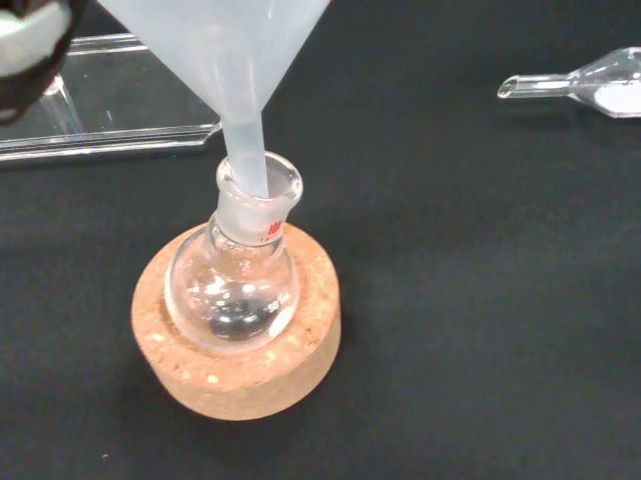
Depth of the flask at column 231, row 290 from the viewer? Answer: Its depth is about 0.211 metres.
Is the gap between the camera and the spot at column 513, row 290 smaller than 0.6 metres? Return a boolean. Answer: True
